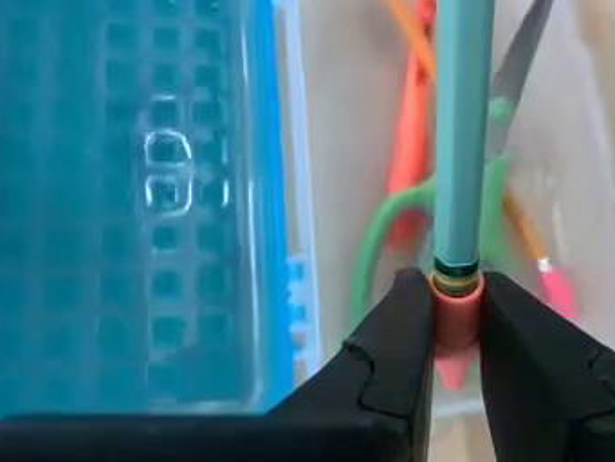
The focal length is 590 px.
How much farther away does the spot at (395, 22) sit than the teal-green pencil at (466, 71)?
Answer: From the camera, the spot at (395, 22) is more distant than the teal-green pencil at (466, 71) by 20.1 cm.
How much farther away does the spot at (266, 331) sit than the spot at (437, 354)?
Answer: From the camera, the spot at (266, 331) is more distant than the spot at (437, 354) by 13.6 cm.
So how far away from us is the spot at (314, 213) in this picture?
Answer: The photo places the spot at (314, 213) at a depth of 24.8 cm.
